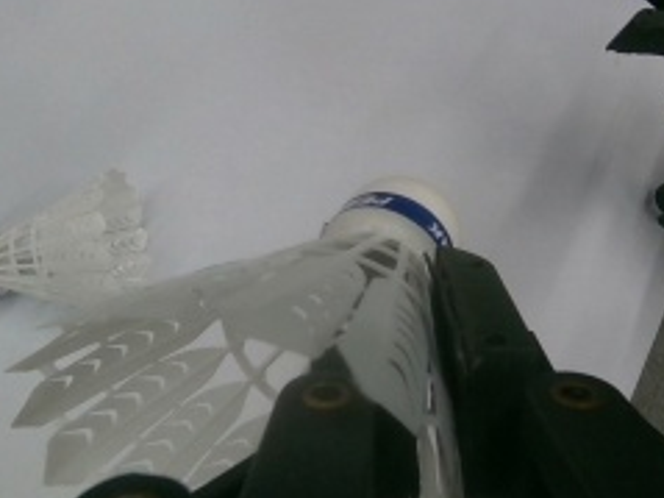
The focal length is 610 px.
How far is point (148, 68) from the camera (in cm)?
32.1
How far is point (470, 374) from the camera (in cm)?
7.6
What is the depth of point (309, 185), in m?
0.330
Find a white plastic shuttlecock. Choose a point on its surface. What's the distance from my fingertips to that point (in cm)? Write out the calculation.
Where the fingertips would meet: pixel (410, 301), depth ~ 11.4 cm
White plastic shuttlecock: pixel (65, 257), depth ~ 23.0 cm
Forward = object depth - fingertip depth = 23.0 - 11.4 = 11.6 cm
Right of the fingertips ~ -12.2 cm
Down from the fingertips ~ -0.9 cm
Total distance = sqrt(forward**2 + right**2 + down**2) = sqrt(11.6**2 + (-12.2)**2 + (-0.9)**2) = 16.9 cm
